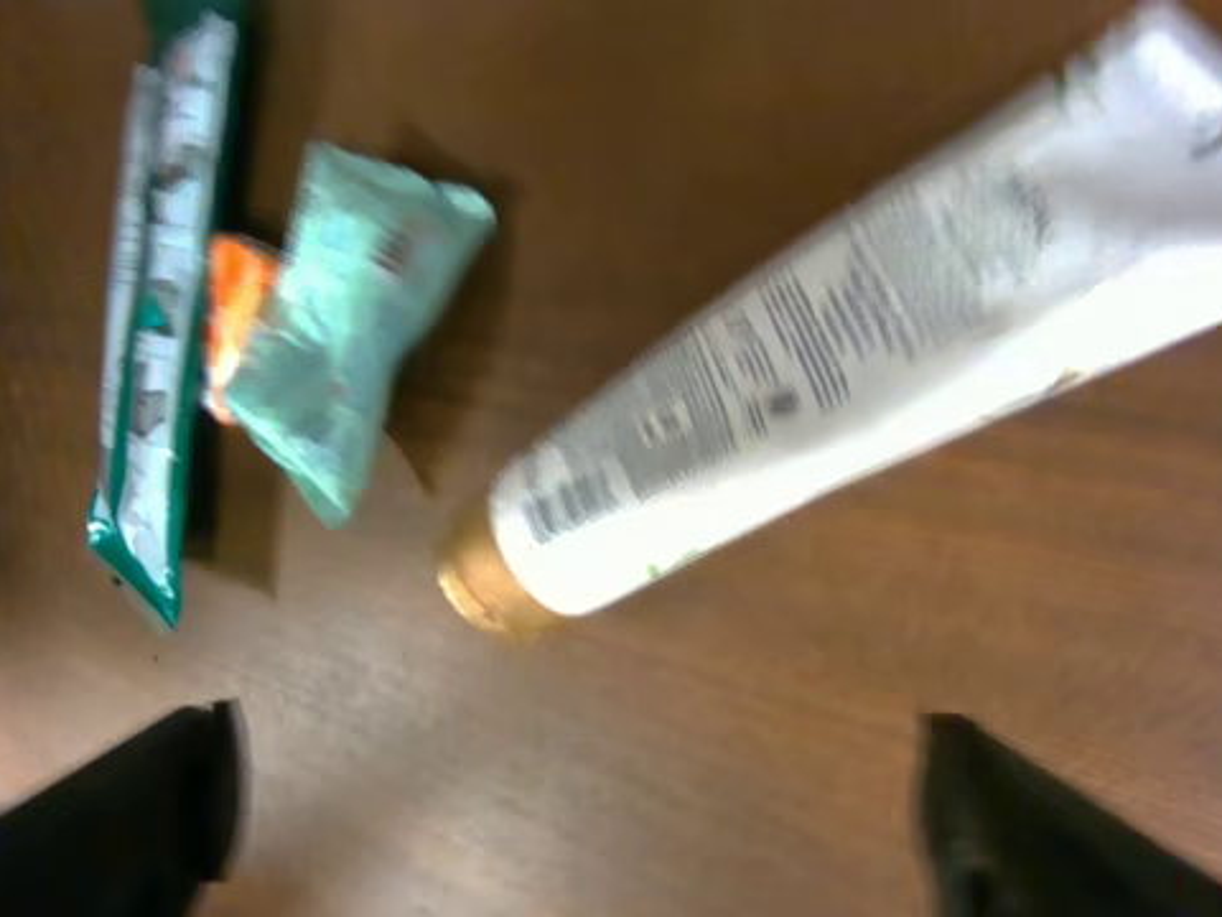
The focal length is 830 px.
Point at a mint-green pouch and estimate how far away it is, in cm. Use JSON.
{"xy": [393, 227], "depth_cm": 29.1}
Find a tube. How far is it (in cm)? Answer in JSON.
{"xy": [1151, 202], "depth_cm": 15.1}
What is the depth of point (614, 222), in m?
0.264
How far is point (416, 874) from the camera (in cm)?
31.7
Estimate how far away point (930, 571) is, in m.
0.206
